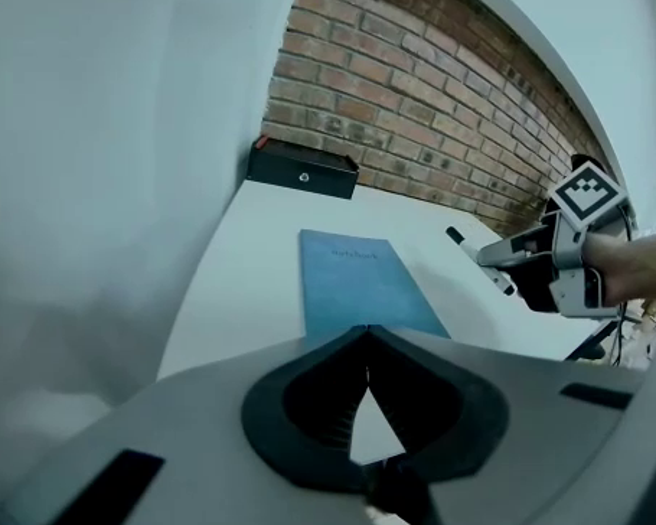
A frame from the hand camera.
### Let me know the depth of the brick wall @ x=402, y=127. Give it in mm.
533

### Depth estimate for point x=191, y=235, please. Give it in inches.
11.4

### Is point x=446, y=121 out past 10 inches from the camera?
Yes.

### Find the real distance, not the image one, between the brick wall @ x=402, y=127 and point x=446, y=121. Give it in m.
0.159

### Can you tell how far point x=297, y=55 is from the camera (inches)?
15.4

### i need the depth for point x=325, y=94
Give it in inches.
18.1

